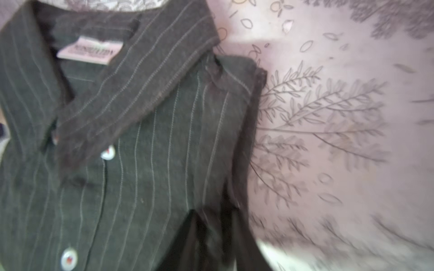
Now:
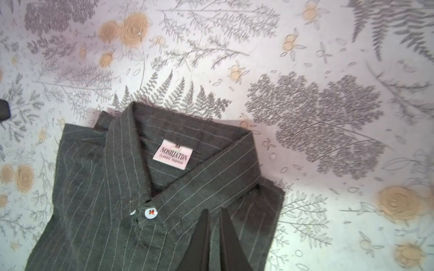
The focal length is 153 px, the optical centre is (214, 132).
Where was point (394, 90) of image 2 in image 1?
out of view
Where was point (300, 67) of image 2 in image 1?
out of view
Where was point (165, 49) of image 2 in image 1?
out of view
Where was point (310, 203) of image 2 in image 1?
[352, 96]
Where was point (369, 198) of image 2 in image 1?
out of view
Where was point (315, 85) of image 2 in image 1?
out of view
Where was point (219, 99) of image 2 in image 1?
out of view
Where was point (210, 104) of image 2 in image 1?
out of view
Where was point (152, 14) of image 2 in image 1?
out of view
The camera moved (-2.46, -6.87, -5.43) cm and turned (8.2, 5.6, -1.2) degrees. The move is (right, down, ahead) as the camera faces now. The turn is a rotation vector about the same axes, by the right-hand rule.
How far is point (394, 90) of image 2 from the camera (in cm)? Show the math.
Match in image 1: out of view, so can't triangulate
Depth ≈ 14.1 cm
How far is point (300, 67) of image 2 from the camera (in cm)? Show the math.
Match in image 1: out of view, so can't triangulate
Depth ≈ 16.1 cm
